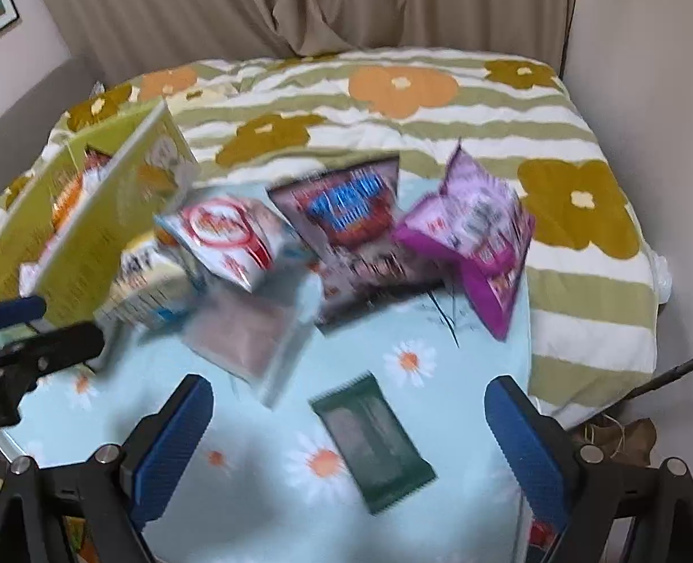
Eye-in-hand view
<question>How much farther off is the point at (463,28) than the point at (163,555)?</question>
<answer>85.6 centimeters.</answer>
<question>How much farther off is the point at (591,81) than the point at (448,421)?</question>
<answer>56.4 centimeters.</answer>
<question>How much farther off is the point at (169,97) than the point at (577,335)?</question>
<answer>60.9 centimeters.</answer>
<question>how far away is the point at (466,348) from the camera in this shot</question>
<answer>25.7 centimeters.</answer>
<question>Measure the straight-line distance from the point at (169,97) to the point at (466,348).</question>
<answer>132.0 centimeters.</answer>
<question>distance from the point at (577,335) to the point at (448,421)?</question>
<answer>35.7 centimeters.</answer>
